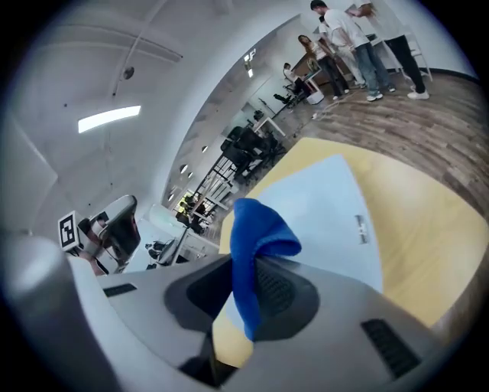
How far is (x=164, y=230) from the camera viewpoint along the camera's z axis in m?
4.432

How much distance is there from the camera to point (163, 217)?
4.642 meters

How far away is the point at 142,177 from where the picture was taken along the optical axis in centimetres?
378.5

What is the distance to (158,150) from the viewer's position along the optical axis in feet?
10.067

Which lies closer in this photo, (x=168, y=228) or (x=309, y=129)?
(x=309, y=129)

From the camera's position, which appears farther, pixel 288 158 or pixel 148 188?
pixel 148 188

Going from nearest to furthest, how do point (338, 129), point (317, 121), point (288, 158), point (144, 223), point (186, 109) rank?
point (288, 158)
point (338, 129)
point (317, 121)
point (186, 109)
point (144, 223)

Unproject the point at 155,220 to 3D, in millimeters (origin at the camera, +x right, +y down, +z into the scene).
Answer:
(-4177, 1050, 4404)

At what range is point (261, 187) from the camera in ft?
1.688

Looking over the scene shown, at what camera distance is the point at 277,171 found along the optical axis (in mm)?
482

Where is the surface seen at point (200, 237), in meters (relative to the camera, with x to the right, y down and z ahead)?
(-0.882, 0.768, 2.030)

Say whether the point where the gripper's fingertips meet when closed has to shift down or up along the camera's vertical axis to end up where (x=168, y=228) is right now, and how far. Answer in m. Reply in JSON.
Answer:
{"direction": "down", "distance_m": 1.385}

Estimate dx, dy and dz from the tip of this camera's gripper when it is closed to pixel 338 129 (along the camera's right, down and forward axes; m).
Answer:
(1.383, -1.075, 1.211)

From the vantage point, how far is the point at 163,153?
3.133 m

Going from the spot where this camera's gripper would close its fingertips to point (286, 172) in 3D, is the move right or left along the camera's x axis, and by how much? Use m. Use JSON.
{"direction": "right", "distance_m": 0.157}

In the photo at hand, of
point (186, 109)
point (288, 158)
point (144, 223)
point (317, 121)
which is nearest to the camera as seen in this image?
point (288, 158)

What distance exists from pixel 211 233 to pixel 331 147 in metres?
3.281

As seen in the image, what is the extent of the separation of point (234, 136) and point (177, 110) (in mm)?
2103

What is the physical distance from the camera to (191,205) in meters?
3.748

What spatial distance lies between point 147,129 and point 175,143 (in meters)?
1.127

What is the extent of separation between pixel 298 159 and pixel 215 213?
3951 mm

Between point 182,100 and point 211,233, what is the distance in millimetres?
3648

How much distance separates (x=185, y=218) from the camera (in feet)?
15.452

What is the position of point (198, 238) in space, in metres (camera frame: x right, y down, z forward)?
(-0.906, 0.793, 2.009)

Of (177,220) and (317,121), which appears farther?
(177,220)

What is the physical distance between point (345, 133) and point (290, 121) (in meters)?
2.924

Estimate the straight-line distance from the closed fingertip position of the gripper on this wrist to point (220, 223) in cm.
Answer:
306.3
